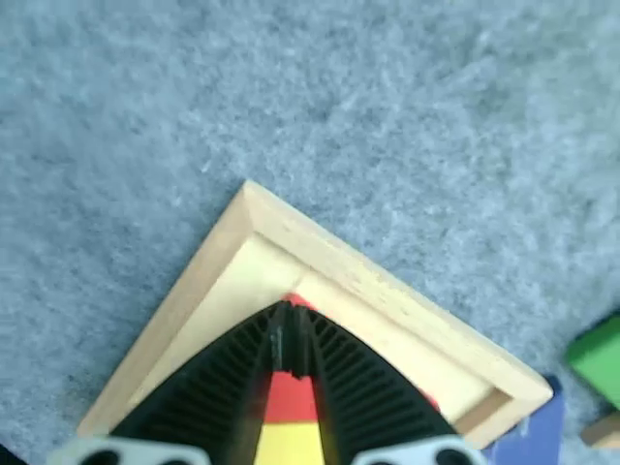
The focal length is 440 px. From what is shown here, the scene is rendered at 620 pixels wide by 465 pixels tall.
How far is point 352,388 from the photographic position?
0.092 metres

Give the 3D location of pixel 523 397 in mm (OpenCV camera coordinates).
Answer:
(66, 54, 145)

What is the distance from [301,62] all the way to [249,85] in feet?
0.048

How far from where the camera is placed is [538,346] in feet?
0.482

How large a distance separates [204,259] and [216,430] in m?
0.058

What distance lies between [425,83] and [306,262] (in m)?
0.057

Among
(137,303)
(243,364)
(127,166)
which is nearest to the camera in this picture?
(243,364)

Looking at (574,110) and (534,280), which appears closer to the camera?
(574,110)

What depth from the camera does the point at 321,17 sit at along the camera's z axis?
0.105m

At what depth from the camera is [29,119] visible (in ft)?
0.388

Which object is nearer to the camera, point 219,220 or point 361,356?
point 361,356

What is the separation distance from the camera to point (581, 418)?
0.160 metres

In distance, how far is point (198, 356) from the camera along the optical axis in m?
0.098

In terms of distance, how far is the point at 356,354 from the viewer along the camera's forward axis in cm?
10.2

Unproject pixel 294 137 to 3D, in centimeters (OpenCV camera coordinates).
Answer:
(-0.7, -2.6, 11.7)

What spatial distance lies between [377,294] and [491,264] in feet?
0.122

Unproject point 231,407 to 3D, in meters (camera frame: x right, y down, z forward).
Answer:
(-0.018, 0.035, 0.087)

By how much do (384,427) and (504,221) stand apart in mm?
73

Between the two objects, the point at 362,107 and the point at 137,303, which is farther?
the point at 137,303

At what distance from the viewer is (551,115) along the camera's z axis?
0.114 metres

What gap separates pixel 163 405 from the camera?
0.085 meters

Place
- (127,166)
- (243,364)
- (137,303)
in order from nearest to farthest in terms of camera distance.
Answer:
(243,364), (127,166), (137,303)

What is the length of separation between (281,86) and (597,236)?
0.331 feet
